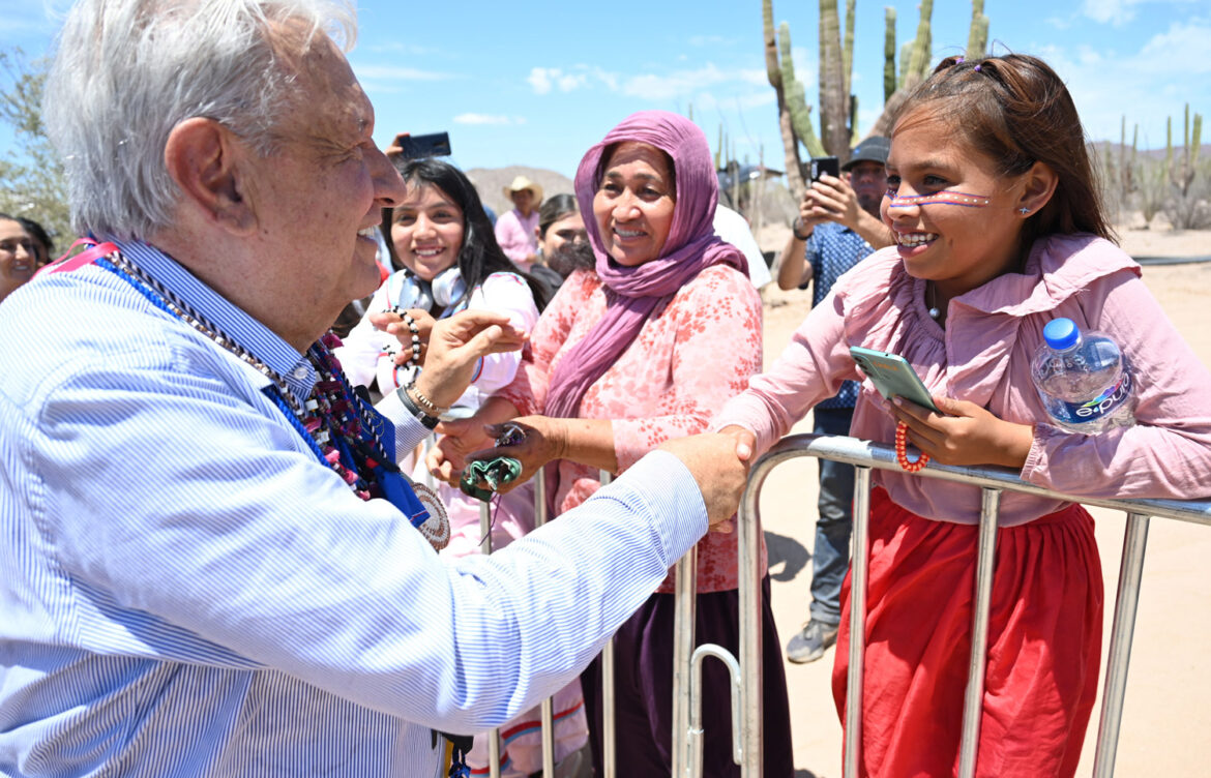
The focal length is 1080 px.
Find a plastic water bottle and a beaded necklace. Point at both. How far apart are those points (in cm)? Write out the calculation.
Plastic water bottle: at (1083, 379), depth ≈ 115.7 cm
Beaded necklace: at (320, 415), depth ≈ 110.3 cm
Gap across the image ≈ 80.5 cm
Depth gap = 115.7 - 110.3 = 5.4 cm
Distance = √(gap across the image² + depth gap²) = √(80.5² + 5.4²) = 80.7 cm
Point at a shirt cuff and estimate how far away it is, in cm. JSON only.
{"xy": [663, 501], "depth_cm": 107.1}
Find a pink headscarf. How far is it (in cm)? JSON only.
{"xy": [650, 273], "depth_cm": 164.9}
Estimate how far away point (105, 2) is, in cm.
95.1
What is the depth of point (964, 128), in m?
1.283
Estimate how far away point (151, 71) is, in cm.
93.4
